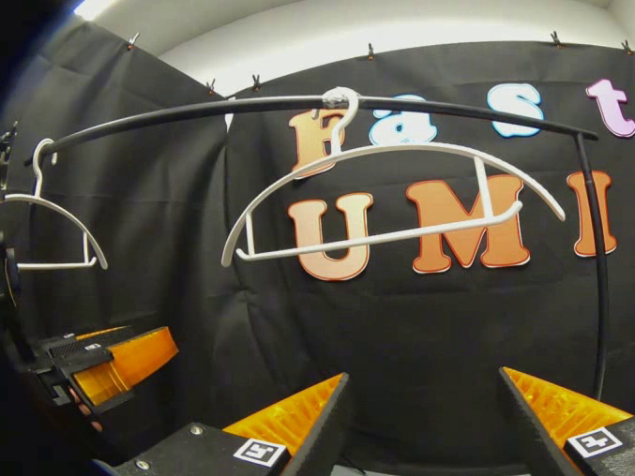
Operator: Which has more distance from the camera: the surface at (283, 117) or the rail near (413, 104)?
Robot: surface at (283, 117)
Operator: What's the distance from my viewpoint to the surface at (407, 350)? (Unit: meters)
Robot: 0.822
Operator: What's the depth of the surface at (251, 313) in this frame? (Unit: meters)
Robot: 1.040
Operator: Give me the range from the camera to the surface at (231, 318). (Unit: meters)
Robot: 1.024
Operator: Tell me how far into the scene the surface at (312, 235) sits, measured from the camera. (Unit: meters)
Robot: 1.078
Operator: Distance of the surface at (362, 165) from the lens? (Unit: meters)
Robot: 1.025
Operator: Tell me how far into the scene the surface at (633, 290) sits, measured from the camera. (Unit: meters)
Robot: 0.535
